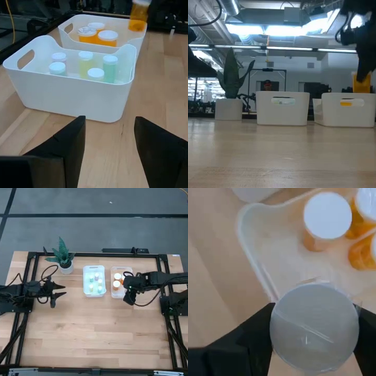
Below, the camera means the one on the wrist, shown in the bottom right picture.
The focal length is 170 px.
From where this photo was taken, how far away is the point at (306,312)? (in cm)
7.9 centimetres
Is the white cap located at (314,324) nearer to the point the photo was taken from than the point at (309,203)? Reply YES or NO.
YES
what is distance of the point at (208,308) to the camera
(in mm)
218 millimetres
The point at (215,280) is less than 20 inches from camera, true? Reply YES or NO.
YES
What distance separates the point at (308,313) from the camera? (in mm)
79 millimetres
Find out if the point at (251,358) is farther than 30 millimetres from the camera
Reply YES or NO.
YES
